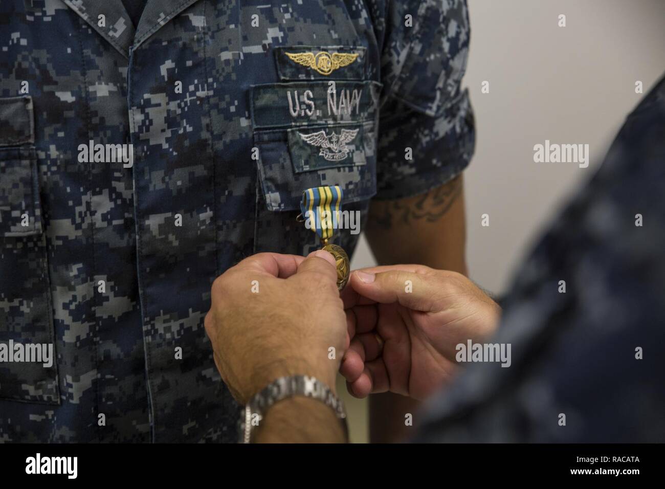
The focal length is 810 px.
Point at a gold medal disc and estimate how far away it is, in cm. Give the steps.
Pixel: (339, 263)
Opposite edges: (334, 244), (345, 285)
Apparent size = sqrt((345 - 334)**2 + (285 - 244)**2) = 42 px
Physical size ~ 3.6 cm
Distance = focal length * physical size / apparent size = 810 * 3.6 / 42 = 69.4 cm
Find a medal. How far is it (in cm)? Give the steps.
Pixel: (326, 223)
Opposite edges: (315, 187), (343, 287)
Apparent size = sqrt((343 - 315)**2 + (287 - 187)**2) = 104 px
Physical size ~ 9.5 cm
Distance = focal length * physical size / apparent size = 810 * 9.5 / 104 = 74.0 cm
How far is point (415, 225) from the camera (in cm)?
88.2
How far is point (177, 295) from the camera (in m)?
0.714
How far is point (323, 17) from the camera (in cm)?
72.8
